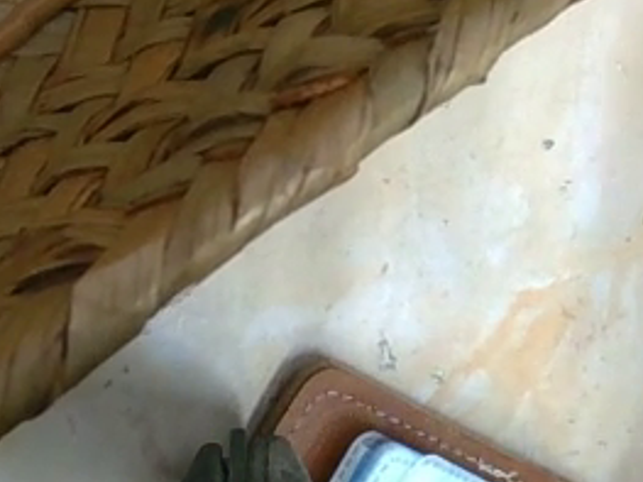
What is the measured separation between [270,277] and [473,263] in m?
0.036

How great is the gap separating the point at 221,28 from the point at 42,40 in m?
0.025

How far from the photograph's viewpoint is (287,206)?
0.223ft

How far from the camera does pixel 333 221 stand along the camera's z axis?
148mm

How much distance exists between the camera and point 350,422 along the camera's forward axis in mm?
156

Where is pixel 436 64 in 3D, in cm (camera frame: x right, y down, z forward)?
(0.7, -1.1, 7.1)

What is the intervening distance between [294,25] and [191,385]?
68 mm

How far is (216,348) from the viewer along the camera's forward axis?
144 millimetres

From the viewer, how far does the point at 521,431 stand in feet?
0.598

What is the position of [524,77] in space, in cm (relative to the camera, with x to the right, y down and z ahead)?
(2.9, -2.3, 15.9)

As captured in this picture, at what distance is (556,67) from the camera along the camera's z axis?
161 millimetres

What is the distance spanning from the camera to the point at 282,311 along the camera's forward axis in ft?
0.486

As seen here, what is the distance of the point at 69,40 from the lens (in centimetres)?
11.1

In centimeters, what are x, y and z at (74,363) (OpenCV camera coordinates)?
(-1.5, 0.7, 6.3)

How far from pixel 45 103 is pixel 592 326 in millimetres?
112

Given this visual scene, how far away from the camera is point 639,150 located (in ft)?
0.578

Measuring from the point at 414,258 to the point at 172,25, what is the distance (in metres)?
0.065
